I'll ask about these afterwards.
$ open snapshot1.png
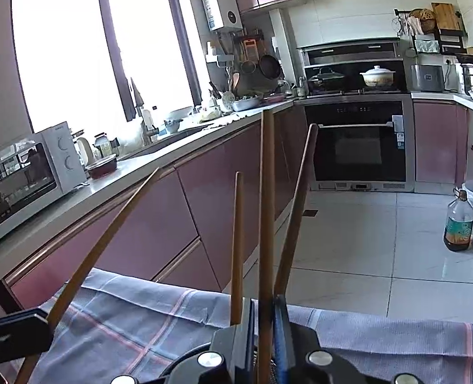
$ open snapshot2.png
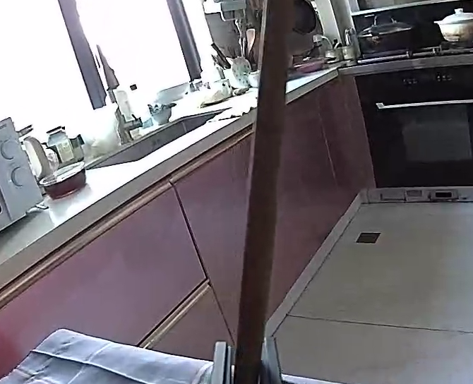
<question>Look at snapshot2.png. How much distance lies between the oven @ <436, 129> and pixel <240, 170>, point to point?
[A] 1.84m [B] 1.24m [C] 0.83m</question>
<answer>B</answer>
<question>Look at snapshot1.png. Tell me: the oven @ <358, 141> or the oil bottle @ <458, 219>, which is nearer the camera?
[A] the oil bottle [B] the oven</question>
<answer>A</answer>
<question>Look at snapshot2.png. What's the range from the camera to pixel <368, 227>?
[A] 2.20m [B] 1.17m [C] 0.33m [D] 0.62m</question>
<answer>A</answer>
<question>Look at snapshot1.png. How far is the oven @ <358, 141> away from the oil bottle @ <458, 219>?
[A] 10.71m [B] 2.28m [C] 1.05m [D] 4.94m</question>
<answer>C</answer>
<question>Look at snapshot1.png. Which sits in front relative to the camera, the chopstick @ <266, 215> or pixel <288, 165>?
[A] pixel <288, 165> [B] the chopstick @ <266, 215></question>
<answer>B</answer>
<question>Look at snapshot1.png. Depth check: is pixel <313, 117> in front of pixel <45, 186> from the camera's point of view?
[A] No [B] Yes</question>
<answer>A</answer>
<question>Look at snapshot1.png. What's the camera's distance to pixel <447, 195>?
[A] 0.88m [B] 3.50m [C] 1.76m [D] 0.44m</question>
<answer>C</answer>
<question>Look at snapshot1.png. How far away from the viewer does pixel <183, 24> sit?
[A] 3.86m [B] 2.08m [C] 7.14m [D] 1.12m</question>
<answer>B</answer>
